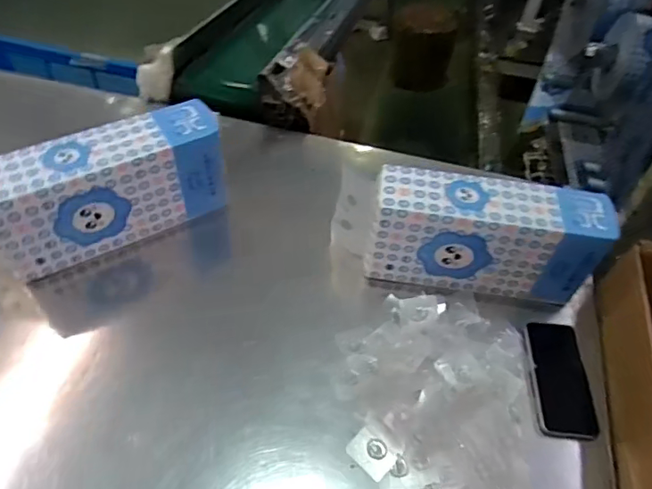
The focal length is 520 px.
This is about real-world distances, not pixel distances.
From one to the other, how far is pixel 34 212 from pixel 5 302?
0.224 meters

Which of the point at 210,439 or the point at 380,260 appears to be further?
the point at 380,260

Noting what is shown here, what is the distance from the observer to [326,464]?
0.617 metres

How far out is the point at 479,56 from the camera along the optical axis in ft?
8.682

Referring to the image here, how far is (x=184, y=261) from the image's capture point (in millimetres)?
882

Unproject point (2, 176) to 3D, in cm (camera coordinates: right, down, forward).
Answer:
(-42.2, -8.9, 69.1)

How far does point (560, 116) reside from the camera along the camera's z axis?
7.211ft

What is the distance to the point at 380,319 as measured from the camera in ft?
2.467

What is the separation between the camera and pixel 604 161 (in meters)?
1.577

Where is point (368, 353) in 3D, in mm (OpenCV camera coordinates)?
(59, 150, 707)

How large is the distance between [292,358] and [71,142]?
1.417 feet

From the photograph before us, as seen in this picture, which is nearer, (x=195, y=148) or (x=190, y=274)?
(x=195, y=148)

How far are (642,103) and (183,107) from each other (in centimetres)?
129.9

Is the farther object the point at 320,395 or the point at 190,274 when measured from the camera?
the point at 190,274

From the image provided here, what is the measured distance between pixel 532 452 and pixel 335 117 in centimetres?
94.4

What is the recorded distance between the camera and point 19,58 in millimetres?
1903

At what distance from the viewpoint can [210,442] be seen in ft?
2.083

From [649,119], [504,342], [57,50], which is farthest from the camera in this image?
[57,50]

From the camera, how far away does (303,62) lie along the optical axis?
1137 millimetres

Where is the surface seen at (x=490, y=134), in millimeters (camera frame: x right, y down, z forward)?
(674, -451, 2099)

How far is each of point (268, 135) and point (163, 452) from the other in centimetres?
63.9

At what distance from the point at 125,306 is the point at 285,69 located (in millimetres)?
555

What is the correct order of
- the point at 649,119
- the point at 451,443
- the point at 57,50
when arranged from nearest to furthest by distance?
the point at 451,443
the point at 649,119
the point at 57,50
